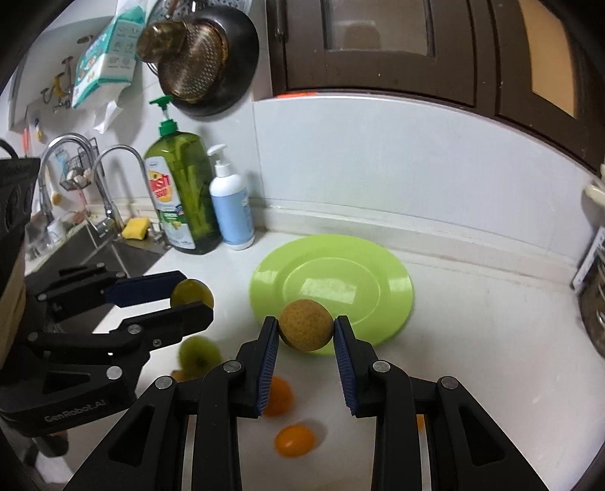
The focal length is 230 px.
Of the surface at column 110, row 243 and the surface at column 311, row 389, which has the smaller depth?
the surface at column 311, row 389

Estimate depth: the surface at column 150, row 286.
about 12.7 cm

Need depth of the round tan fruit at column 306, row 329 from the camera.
about 10.9 cm

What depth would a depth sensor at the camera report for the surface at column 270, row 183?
about 40.9 cm

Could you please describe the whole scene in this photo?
This is a kitchen with a white counter, a sink on the left and dark cupboards above. Black grippers are holding round, fruit-like objects in front of an empty green plate, with more fruit on the counter. Two pump bottles stand near the sink, and pans hang on the wall.

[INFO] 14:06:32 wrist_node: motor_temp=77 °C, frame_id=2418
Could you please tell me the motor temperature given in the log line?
77 °C

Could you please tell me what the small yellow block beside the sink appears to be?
It appears to be a cleaning sponge.

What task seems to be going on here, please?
Picking up and moving fruit

